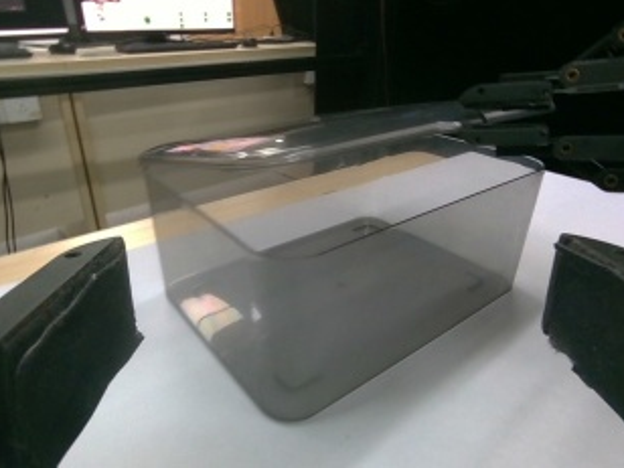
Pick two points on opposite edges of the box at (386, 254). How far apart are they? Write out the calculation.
Real span ~ 24.7 cm
Edge pixels: (168, 293), (525, 230)
Span in the image = sqrt((525 - 168)**2 + (293 - 230)**2) = 363 px
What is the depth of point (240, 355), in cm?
23.6
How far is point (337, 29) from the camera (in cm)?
136.6
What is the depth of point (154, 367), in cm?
26.1
